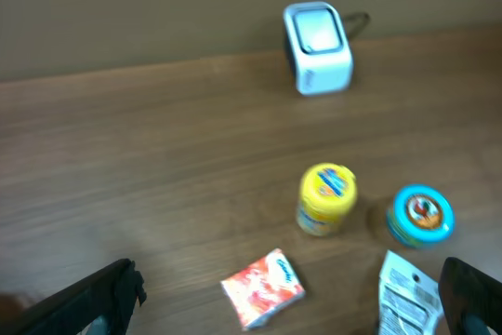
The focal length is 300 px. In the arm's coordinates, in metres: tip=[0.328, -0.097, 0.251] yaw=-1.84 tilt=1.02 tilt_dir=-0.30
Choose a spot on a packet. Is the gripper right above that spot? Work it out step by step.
Packet: at (263, 288)
Spot straight below the gripper: (272, 333)
Gap right in the picture ~ -0.012 m
Gap up in the picture ~ 0.039 m
Picture right, in the arm's axes = (cos(yaw), sin(yaw)) = (cos(-1.84), sin(-1.84)) = (-0.266, -0.964)
Picture up, in the arm's axes = (-sin(yaw), cos(yaw)) = (0.964, -0.266)
Move = gap right * picture right + gap up * picture up = -0.012 * (-0.266, -0.964) + 0.039 * (0.964, -0.266) = (0.041, 0.001) m
Goal = tip + move = (0.328, -0.097) + (0.041, 0.001) = (0.369, -0.096) m
Length of the move = sqrt(0.041**2 + 0.001**2) = 0.041 m
Lined up (within 0.02 m)? 0.041 >= 0.02, so no
